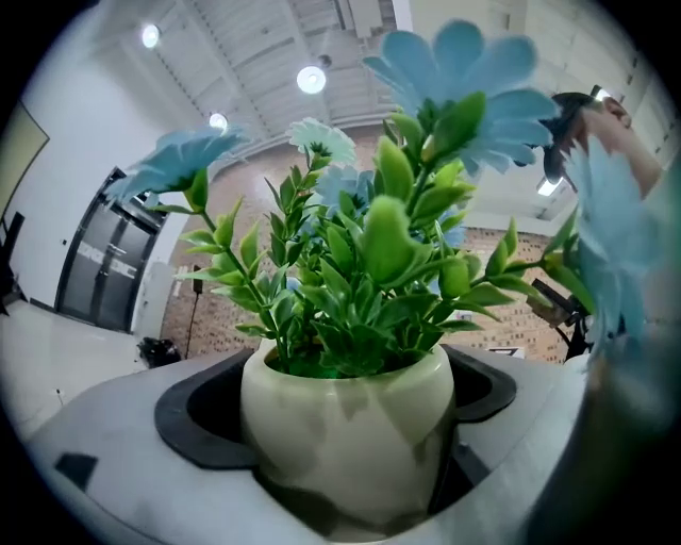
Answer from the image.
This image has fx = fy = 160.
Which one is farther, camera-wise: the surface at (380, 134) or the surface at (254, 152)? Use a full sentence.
Checking the surface at (380, 134) against the surface at (254, 152), the farther from the camera turns out to be the surface at (254, 152).
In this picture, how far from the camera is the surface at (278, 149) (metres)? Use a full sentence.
Along the camera's viewing axis, the surface at (278, 149) is 3.41 meters out.
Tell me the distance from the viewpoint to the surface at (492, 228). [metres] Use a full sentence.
In this image, the depth of the surface at (492, 228) is roughly 1.50 meters.
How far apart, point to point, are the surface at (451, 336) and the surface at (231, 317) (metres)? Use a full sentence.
As the crow flies, the surface at (451, 336) to the surface at (231, 317) is 2.57 meters.
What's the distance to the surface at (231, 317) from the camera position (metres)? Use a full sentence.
The photo places the surface at (231, 317) at a depth of 1.86 meters.
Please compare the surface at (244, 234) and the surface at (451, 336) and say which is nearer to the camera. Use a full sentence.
Looking at the surface at (244, 234) and the surface at (451, 336), what sits nearer the lens is the surface at (451, 336).
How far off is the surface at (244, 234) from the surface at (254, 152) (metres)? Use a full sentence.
The distance separating the surface at (254, 152) and the surface at (244, 234) is roughly 3.32 meters.
